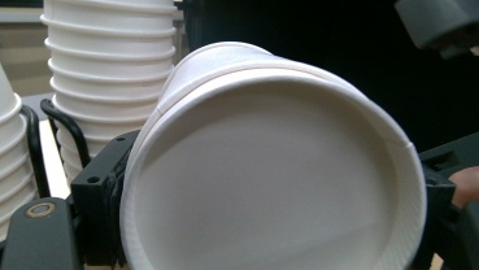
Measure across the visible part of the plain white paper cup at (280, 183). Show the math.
Actual span ≈ 7.1 cm
Endpoints: (125, 183), (423, 183)
Apparent span = 423 − 125 = 298 px
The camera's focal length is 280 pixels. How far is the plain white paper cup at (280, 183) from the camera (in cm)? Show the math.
Distance from the camera = focal length × actual span ÷ apparent span = 280 × 7.1 ÷ 298 = 6.7 cm
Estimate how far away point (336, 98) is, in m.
0.063
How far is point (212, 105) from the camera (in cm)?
6.4
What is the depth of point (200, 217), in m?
0.072
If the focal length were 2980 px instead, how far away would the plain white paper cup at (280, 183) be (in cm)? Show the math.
Distance from the camera = focal length × actual span ÷ apparent span = 2980 × 7.1 ÷ 298 = 71.0 cm
